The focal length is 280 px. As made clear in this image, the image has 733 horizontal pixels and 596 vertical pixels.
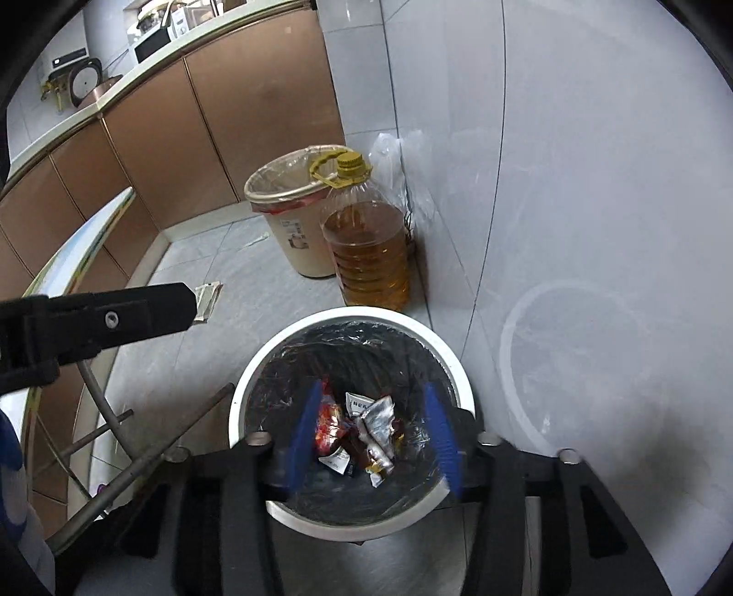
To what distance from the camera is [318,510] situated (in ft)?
0.75

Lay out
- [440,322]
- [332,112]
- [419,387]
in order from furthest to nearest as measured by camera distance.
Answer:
[332,112]
[440,322]
[419,387]

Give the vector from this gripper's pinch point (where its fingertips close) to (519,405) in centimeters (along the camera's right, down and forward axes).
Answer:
(10.0, 2.8, 4.0)

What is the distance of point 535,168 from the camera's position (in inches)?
4.32

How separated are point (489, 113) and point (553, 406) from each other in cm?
17.9

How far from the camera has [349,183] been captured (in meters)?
0.41

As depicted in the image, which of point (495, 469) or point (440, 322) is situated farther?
point (440, 322)

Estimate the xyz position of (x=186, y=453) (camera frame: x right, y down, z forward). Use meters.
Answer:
(-0.058, 0.043, 0.065)

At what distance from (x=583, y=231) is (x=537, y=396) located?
0.331 ft

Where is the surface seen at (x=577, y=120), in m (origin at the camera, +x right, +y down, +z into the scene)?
(0.077, -0.072, 0.067)

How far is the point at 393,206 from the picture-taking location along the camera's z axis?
0.51 m

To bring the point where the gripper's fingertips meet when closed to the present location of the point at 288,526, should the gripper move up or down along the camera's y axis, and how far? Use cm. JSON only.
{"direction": "down", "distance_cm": 15.0}

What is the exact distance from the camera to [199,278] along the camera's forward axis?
0.83 m

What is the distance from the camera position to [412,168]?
1.702ft

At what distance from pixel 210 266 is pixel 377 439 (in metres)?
0.83

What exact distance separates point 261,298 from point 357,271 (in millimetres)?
345

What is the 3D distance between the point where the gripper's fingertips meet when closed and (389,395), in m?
0.28

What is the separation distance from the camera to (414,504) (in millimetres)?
192

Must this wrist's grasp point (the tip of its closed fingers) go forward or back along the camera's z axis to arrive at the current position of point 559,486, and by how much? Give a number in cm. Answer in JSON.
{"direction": "back", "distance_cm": 7.3}

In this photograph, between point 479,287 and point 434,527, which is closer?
point 479,287

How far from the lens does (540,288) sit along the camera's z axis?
0.13m

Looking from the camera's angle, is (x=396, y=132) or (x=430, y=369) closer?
(x=430, y=369)

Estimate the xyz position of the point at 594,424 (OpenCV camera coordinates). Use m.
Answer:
(0.093, 0.047, 0.085)

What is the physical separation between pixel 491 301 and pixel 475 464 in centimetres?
16.7

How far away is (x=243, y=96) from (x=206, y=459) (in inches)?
38.45

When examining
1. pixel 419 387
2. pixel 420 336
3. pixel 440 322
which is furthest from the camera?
pixel 440 322

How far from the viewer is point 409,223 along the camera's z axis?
24.04 inches
